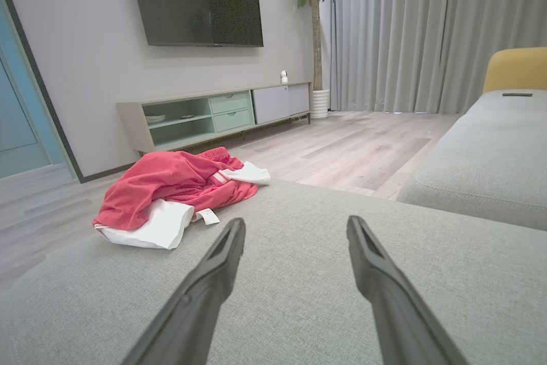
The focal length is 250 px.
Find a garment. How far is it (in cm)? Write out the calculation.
Location: (168, 186)
Opposite edges: (103, 201), (243, 165)
Size in the image = √((243 − 103)² + (201 − 165)²) = 145 px
Actual size ≈ 24.6 cm
Distance = focal length × actual size / size in the image = 250 × 24.6 / 145 = 42.4 cm
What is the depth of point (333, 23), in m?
3.64
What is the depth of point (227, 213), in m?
0.42
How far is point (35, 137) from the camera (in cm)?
228.4
